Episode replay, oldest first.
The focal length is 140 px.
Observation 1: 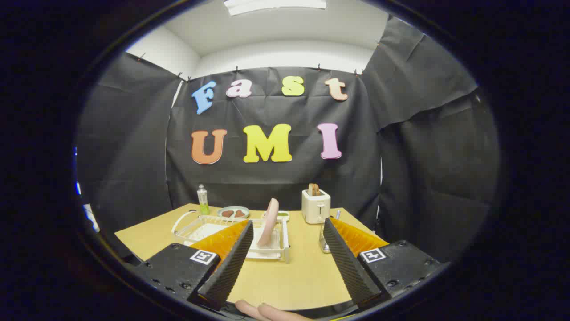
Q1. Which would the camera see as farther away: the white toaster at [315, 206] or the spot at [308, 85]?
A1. The spot at [308, 85].

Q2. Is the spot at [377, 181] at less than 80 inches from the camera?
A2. Yes.

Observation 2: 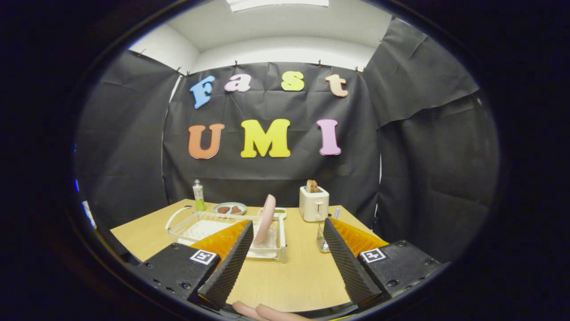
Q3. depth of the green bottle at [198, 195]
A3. 27.6 inches.

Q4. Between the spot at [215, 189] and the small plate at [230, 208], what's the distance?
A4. 10.4 inches.

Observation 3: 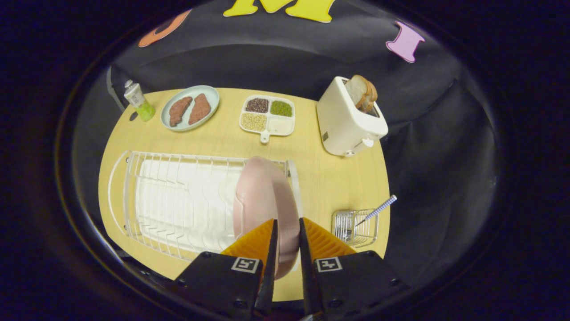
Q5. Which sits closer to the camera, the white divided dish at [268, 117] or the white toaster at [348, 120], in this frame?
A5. The white toaster.

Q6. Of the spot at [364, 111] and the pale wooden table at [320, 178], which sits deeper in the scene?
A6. The pale wooden table at [320, 178].

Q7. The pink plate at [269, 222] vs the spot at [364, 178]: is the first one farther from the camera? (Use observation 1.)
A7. No.

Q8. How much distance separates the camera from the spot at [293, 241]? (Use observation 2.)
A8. 18.9 inches.

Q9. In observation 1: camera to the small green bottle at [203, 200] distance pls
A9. 28.5 inches.

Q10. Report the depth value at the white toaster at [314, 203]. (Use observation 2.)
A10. 25.7 inches.

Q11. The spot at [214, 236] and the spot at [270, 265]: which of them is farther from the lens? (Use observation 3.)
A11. The spot at [214, 236].

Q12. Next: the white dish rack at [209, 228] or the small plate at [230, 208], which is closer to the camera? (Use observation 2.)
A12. The white dish rack.

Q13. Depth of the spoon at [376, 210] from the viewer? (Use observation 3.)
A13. 10.1 inches.

